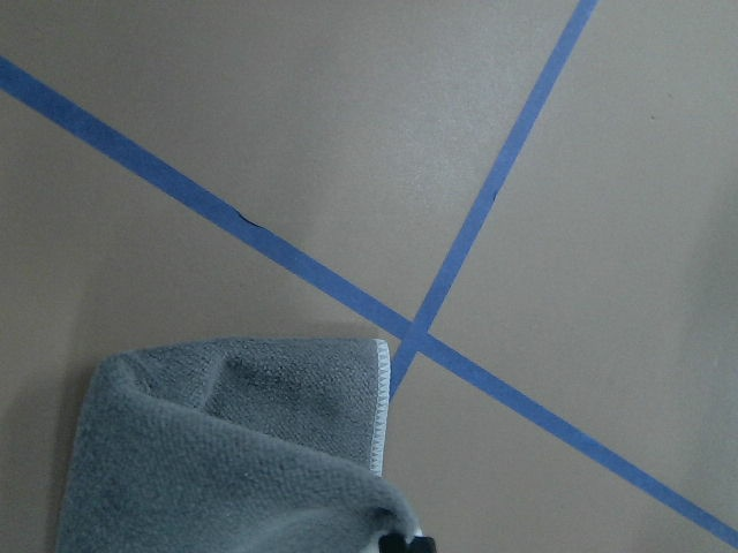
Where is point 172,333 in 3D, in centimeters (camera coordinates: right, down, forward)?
(-8.0, 2.2, 21.8)

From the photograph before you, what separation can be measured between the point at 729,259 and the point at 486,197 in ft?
0.624

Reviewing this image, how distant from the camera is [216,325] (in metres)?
0.224

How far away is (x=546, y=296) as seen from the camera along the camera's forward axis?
0.950 ft

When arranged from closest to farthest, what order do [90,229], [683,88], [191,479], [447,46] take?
[191,479] → [90,229] → [447,46] → [683,88]

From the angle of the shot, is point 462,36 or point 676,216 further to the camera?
point 676,216

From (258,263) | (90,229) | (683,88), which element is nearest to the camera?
(90,229)

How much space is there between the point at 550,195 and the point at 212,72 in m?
0.181

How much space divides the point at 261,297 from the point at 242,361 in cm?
3.0

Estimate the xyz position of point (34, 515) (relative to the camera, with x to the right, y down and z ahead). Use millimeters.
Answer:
(-126, 89, 200)

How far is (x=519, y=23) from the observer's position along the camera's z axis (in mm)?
278

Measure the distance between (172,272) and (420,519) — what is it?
0.548 ft

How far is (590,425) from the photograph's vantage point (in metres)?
0.305

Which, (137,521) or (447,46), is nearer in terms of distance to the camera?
(137,521)

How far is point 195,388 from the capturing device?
0.679ft

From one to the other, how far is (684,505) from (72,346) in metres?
0.359

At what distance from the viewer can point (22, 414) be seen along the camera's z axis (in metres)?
0.198

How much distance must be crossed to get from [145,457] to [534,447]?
0.199m

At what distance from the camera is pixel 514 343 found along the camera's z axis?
0.928 ft

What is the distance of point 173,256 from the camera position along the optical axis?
0.217 m

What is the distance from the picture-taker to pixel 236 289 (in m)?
0.227

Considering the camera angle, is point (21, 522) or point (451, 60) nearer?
point (21, 522)

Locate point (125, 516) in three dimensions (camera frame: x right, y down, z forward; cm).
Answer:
(-8.4, 8.2, 18.5)
